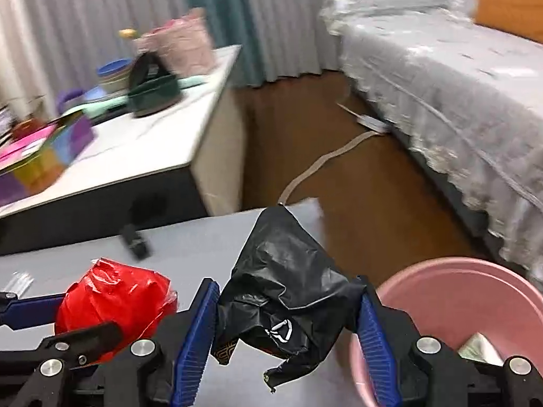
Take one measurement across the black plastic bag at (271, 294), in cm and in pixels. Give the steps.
Actual span ≈ 4.4 cm
Endpoints: (231, 274), (341, 330)
Span in pixels = √((341 − 231)² + (330 − 274)²) = 123 px
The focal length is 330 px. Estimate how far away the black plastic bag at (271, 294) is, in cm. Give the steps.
Distance from the camera = focal length × actual span ÷ span in pixels = 330 × 4.4 ÷ 123 = 11.8 cm
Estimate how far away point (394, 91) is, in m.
0.958
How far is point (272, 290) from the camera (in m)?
0.111
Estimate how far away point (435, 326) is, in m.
0.425
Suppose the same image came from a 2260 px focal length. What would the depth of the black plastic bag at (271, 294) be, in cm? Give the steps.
Distance from the camera = focal length × actual span ÷ span in pixels = 2260 × 4.4 ÷ 123 = 80.8 cm
